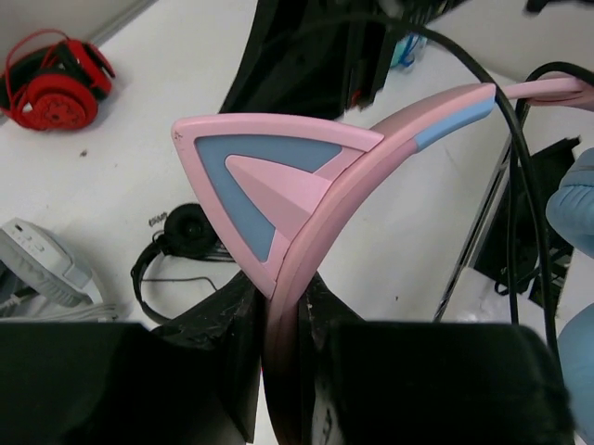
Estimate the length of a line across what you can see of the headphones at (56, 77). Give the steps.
Actual size ≈ 14.4 cm
Endpoints: (36, 129), (73, 38)
Apparent size = √((73 − 36)² + (129 − 38)²) = 98 px
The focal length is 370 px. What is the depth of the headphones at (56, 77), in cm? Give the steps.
Depth = focal length × actual size ÷ apparent size = 370 × 14.4 ÷ 98 = 54.4 cm
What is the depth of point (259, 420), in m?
0.41
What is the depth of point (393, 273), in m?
0.49
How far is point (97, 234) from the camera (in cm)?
49.2
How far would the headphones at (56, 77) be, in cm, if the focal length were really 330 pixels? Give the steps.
Depth = focal length × actual size ÷ apparent size = 330 × 14.4 ÷ 98 = 48.5 cm
